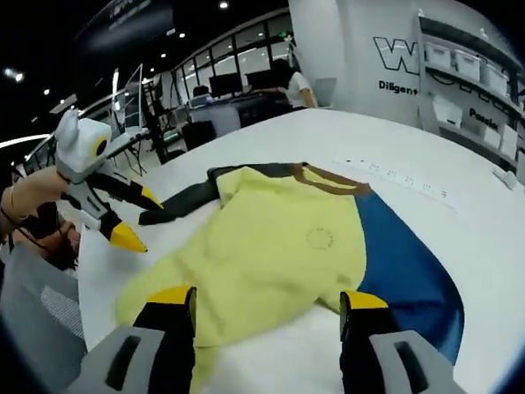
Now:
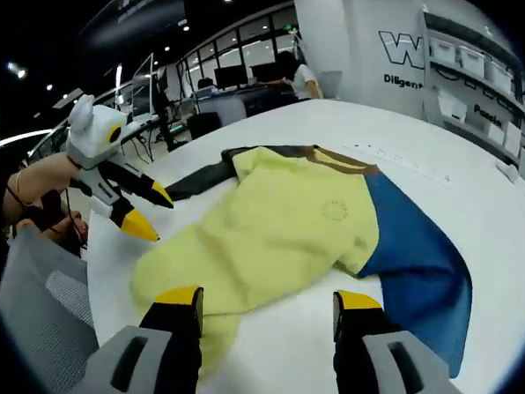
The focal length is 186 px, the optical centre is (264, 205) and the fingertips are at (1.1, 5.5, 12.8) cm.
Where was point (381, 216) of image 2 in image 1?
[370, 243]
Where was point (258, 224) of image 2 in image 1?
[239, 253]
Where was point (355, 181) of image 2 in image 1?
[344, 202]
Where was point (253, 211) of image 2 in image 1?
[234, 238]
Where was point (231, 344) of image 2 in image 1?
[210, 374]
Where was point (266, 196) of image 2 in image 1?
[248, 223]
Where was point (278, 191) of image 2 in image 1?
[262, 216]
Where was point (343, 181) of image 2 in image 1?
[331, 203]
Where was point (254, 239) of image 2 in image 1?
[234, 270]
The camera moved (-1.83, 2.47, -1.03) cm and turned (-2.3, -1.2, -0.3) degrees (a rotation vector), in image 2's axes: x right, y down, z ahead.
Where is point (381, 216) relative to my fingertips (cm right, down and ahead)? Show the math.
Match in image 1: (370, 243)
Lens distortion: too large to triangulate
Depth ≈ 20.3 cm
Right of the camera ≈ 14.8 cm
Down from the camera ≈ 1.3 cm
From the fingertips = (right, down, depth) - fingertips = (14.8, 1.3, 20.3) - (1.1, 5.5, 12.8) = (13.7, -4.2, 7.5) cm
Between the fingers? no
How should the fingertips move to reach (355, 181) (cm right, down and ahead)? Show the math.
Match in image 1: (344, 202)
Lens distortion: too large to triangulate
Depth ≈ 26.6 cm
Right of the camera ≈ 14.2 cm
Down from the camera ≈ -3.9 cm
From the fingertips = (right, down, depth) - fingertips = (14.2, -3.9, 26.6) - (1.1, 5.5, 12.8) = (13.1, -9.4, 13.8) cm
Between the fingers? no
